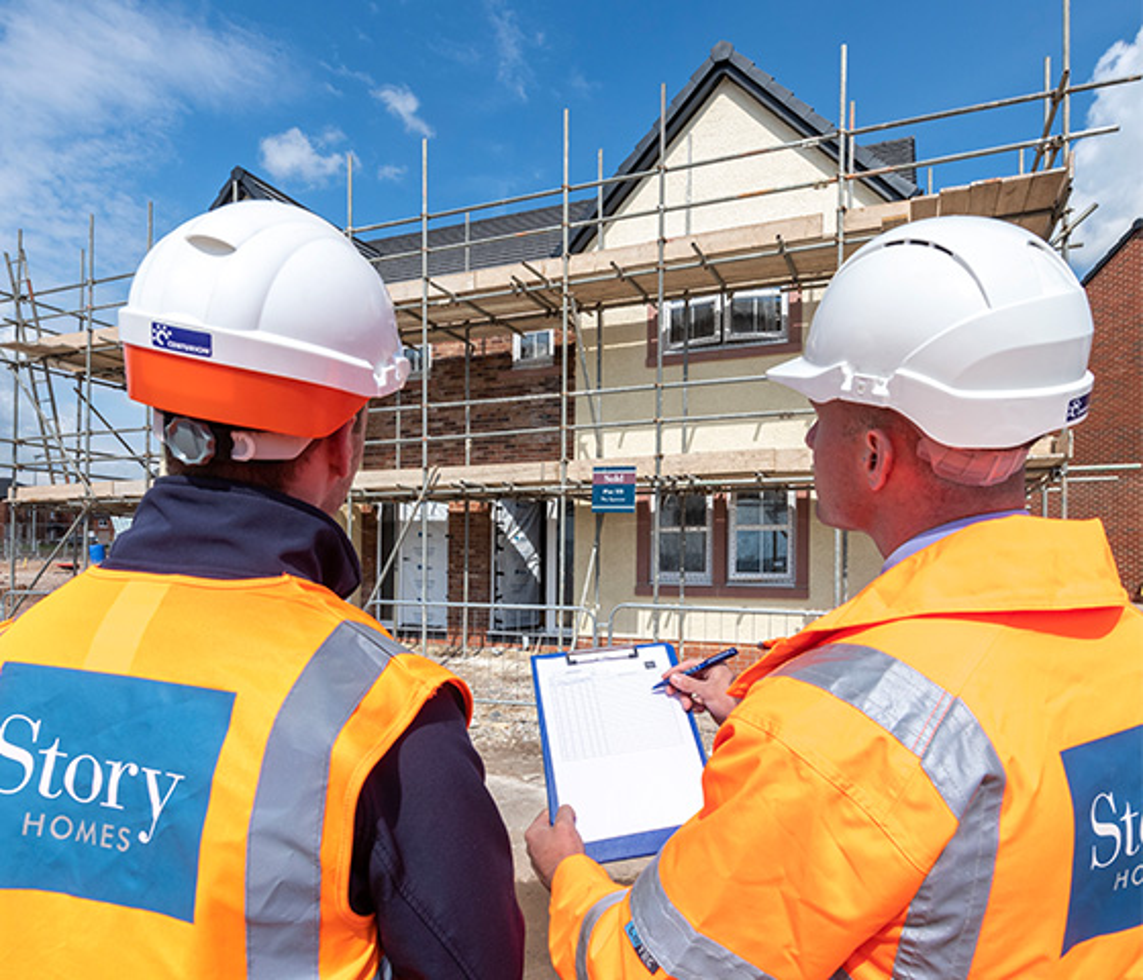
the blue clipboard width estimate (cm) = 26
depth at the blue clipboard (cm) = 100
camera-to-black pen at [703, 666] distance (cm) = 100
